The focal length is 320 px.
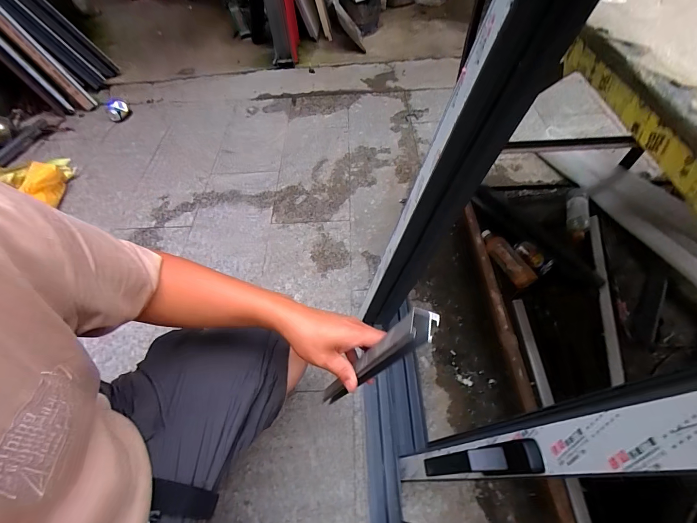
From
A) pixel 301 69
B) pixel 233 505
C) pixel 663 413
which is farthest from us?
pixel 301 69

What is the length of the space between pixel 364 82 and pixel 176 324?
1.57m

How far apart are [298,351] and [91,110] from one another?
209.4 cm

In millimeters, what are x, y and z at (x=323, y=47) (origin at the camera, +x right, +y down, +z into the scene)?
(-140, -1203, 1806)

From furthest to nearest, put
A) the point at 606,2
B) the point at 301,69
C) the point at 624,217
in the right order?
the point at 301,69 → the point at 624,217 → the point at 606,2

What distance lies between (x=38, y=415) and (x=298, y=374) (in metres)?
0.41

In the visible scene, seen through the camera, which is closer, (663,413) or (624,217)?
(663,413)

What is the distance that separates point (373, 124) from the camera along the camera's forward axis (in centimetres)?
145.5

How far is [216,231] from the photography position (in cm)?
118.0

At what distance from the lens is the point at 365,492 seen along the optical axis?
71.3 centimetres

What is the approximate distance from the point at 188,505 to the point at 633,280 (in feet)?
4.00

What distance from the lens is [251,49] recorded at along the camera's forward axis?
1889 mm

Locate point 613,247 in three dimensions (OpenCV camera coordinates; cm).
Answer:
(84.7, -4.4, 102.7)

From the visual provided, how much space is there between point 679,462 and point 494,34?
0.40 meters

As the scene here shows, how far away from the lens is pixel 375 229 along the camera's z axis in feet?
3.73

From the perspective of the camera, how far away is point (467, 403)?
0.81 m

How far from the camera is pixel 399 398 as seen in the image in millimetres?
788

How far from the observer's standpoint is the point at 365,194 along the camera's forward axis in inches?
49.10

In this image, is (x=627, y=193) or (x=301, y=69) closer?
(x=627, y=193)

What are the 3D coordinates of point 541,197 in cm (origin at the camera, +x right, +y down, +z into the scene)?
(70.9, -23.7, 118.4)

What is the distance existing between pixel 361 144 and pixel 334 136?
0.422 ft

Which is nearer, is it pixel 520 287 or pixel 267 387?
pixel 267 387

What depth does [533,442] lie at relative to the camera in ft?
1.08
